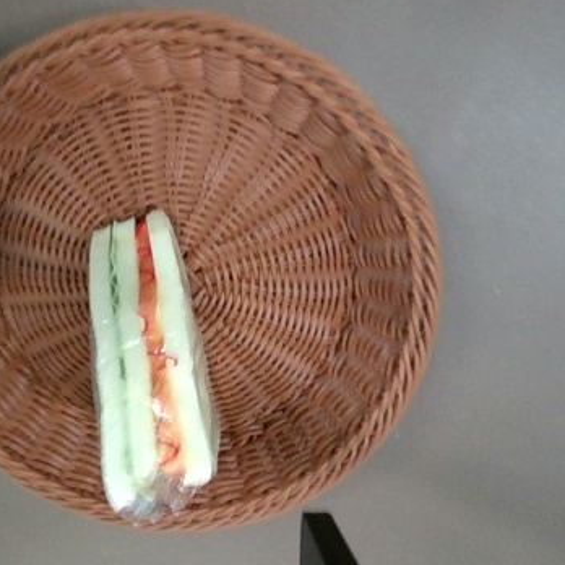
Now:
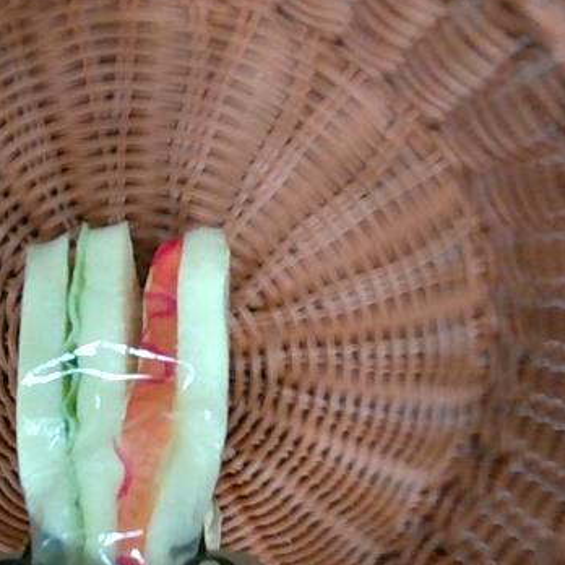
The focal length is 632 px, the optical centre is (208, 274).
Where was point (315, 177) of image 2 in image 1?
[240, 172]
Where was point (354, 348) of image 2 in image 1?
[275, 256]
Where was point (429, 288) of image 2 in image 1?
[309, 219]
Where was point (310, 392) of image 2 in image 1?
[257, 282]
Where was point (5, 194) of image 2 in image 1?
[83, 205]
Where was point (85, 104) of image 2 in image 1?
[118, 153]
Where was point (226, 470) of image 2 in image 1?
[221, 336]
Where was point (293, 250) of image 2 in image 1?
[234, 210]
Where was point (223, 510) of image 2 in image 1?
[224, 360]
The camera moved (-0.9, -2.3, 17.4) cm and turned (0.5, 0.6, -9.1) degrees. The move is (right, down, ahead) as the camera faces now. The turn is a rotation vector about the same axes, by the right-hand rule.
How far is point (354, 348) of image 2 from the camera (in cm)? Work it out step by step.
Match in image 1: (275, 256)
Lens distortion: small
Corrected for the turn = (275, 256) rotated by (-0.5, -0.6, 9.1) degrees = (270, 272)
Disparity in x = 270 - 354 = -84 px
Pixels from centre = 270 - 208 = 62 px
Depth = (focal length · move right - pixels from centre · move ahead) / disparity = (632 · (-0.9) - 62 · 17.4) / (-84) = (-568.8 - 1078.8) / (-84) = -1647.6 / (-84) = 19.6 cm
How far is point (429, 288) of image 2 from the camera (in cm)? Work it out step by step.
Match in image 1: (309, 219)
Lens distortion: small
Corrected for the turn = (309, 219) rotated by (-0.5, -0.6, 9.1) degrees = (309, 241)
Disparity in x = 309 - 429 = -120 px
Pixels from centre = 309 - 208 = 101 px
Depth = (focal length · move right - pixels from centre · move ahead) / disparity = (632 · (-0.9) - 101 · 17.4) / (-120) = (-568.8 - 1757.4) / (-120) = -2326.2 / (-120) = 19.4 cm
